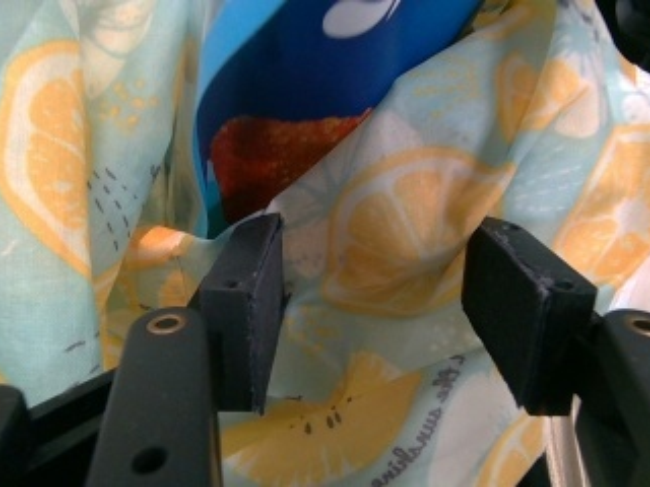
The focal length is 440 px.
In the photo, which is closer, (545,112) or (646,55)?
(545,112)

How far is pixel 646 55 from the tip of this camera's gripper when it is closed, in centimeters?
37.4

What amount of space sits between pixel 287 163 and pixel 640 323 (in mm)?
80

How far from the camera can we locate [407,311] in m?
0.104

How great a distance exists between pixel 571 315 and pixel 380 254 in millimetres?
46

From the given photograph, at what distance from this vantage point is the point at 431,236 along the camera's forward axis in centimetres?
9.6

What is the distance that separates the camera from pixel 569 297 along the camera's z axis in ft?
0.228

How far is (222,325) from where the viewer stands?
72 mm

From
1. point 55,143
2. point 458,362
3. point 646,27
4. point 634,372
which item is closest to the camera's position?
point 634,372

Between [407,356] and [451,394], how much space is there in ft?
0.042

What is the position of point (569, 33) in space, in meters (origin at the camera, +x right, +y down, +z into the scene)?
(0.059, -0.051, 0.106)

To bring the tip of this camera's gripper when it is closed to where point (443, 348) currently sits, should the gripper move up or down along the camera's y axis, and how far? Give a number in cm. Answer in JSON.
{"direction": "down", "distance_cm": 2.2}

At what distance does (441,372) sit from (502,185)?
0.045 metres

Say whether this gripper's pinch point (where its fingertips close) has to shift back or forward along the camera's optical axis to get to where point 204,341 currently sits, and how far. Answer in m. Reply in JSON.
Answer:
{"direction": "back", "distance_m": 0.047}

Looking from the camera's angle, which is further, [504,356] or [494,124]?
[494,124]

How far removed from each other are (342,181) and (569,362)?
0.064 meters

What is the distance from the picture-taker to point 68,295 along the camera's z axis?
0.074m

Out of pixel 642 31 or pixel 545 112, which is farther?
pixel 642 31

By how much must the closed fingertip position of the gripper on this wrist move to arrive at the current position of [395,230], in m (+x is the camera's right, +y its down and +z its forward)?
(0.006, -0.005, -0.004)

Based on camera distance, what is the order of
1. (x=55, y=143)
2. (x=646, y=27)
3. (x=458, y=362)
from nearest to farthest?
(x=55, y=143) → (x=458, y=362) → (x=646, y=27)

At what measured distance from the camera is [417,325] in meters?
0.104

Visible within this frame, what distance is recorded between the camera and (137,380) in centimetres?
5.6

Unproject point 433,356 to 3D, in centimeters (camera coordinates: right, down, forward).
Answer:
(2.5, 2.6, 10.1)

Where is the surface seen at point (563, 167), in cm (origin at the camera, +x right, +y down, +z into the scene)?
(6.3, -2.0, 11.5)

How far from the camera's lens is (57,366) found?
0.073 m

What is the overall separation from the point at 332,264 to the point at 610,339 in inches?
2.22

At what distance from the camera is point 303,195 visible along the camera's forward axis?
0.339ft
